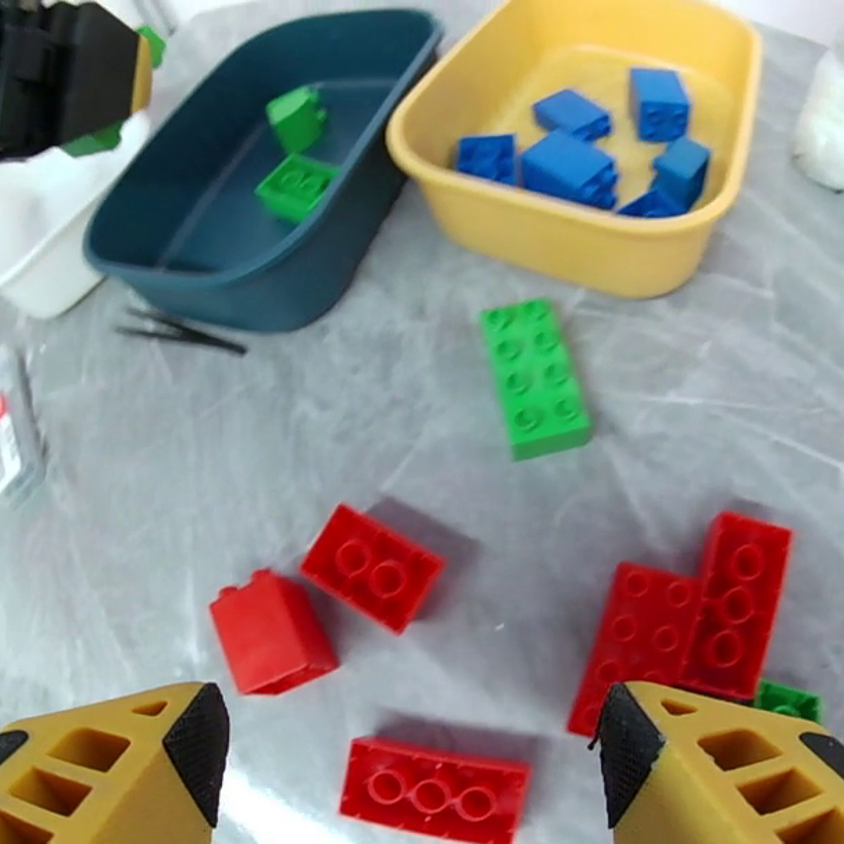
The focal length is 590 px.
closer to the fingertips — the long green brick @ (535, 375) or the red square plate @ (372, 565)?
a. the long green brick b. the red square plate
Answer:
b
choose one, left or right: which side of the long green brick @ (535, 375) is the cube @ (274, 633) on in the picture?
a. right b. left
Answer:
b
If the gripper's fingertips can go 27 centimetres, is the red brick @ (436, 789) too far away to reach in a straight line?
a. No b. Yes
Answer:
a
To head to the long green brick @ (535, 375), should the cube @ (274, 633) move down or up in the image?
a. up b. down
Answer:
a
